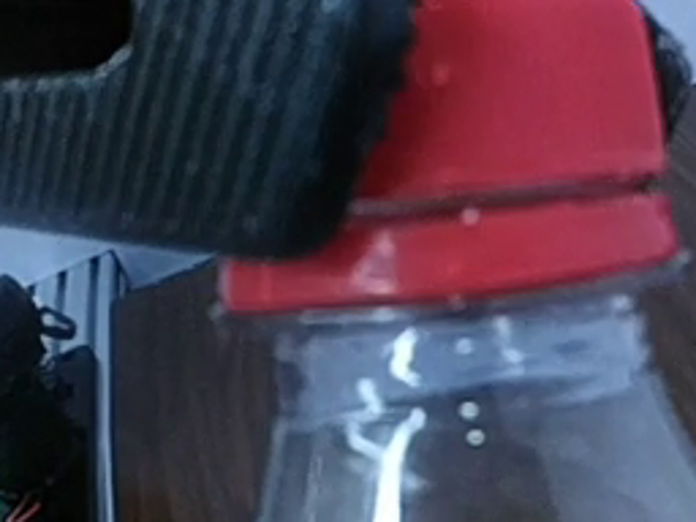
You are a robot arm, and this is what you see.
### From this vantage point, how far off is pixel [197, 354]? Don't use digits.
twenty-three inches

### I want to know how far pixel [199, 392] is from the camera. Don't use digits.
twenty-two inches

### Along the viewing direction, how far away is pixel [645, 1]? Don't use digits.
twenty-seven inches

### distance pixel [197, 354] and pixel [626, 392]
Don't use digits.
twenty-one inches

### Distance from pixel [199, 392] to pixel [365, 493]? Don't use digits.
twenty inches

